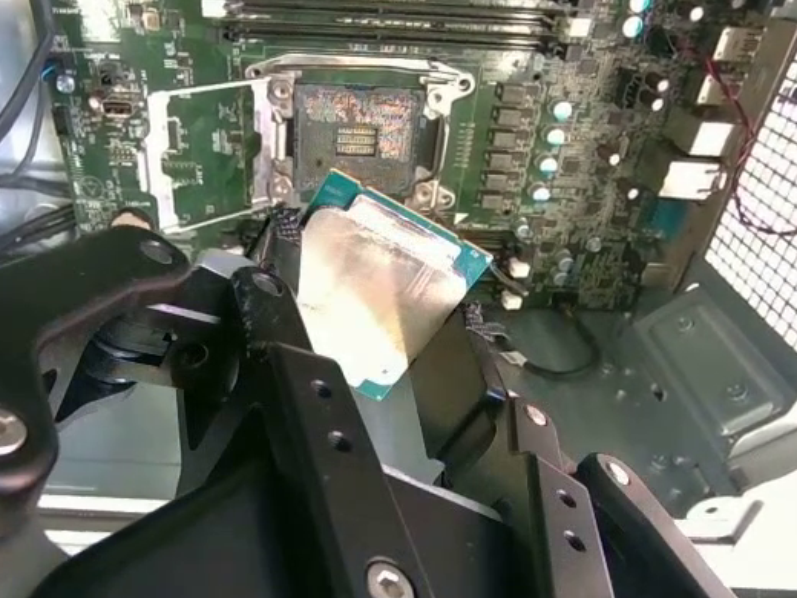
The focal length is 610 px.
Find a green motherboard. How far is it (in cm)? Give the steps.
Location: (503, 97)
Endpoints: (60, 134), (687, 134)
Size in the image = 687 − 60 = 627 px
Actual size ≈ 28.8 cm
Distance from the camera = focal length × actual size ÷ size in the image = 610 × 28.8 ÷ 627 = 28.0 cm
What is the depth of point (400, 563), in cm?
6.5
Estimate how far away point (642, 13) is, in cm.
25.3
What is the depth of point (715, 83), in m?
0.26
